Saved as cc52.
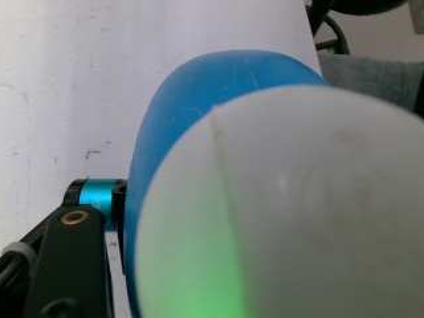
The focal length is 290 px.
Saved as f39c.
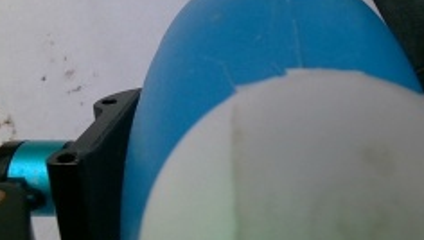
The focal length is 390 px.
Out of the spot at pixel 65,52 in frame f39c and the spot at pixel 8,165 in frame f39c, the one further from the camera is the spot at pixel 65,52 in frame f39c.
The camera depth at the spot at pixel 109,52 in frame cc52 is 300 mm.
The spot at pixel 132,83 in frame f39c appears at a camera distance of 230 mm.
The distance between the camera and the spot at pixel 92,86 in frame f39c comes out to 231 mm.
